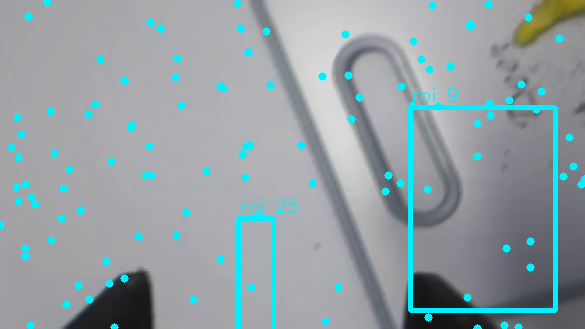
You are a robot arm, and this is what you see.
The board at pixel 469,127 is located 9.6 in from the end effector's fingertips.
